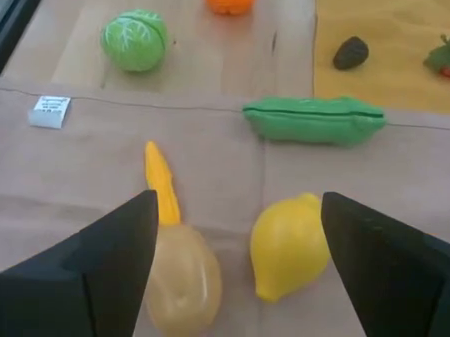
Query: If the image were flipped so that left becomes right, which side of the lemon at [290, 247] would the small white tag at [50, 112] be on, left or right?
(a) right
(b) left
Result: (a) right
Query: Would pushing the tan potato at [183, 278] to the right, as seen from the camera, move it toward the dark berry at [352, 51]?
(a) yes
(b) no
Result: (a) yes
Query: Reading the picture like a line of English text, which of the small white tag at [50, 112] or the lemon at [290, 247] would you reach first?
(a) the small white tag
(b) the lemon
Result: (a) the small white tag
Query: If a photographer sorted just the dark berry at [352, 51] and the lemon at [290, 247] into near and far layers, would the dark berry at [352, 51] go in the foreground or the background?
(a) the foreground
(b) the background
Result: (b) the background
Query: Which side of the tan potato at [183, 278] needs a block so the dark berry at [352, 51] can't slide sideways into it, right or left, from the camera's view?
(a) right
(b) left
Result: (a) right
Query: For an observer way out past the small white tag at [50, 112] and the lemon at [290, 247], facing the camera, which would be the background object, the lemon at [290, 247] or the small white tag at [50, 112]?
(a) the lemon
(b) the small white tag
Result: (a) the lemon
